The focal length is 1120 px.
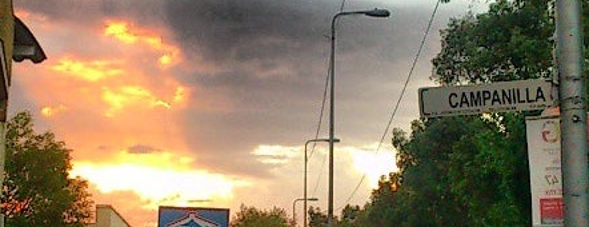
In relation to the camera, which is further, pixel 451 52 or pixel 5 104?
pixel 451 52

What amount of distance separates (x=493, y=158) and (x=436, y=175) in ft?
69.5

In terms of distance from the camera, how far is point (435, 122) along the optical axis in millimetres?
55280

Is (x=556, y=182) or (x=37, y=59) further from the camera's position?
(x=37, y=59)

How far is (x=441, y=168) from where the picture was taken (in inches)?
2167

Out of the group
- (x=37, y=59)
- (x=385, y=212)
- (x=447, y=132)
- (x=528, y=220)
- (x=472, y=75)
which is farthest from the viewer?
(x=385, y=212)

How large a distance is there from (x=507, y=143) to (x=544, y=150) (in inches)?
1010

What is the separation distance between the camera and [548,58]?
108 feet

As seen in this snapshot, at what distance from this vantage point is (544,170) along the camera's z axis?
29.7 ft

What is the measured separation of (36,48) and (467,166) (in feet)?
63.1

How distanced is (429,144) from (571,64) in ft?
155

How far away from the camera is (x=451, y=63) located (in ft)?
160

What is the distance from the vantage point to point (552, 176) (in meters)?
9.02

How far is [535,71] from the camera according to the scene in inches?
1322

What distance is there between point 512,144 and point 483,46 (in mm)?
11746

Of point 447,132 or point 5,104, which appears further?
point 447,132

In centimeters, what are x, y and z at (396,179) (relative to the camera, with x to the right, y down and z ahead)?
(638, 413, 7011)

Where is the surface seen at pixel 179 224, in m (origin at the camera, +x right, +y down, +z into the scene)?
(-2.50, 2.41, 24.44)

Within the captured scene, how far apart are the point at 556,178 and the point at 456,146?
37.4 meters

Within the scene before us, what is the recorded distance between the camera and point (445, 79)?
1917 inches

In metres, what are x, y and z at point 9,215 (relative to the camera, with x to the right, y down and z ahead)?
(-13.96, 5.01, 55.66)

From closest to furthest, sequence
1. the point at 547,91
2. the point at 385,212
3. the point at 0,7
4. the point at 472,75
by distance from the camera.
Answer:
the point at 547,91
the point at 0,7
the point at 472,75
the point at 385,212

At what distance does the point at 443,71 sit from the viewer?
48927 millimetres
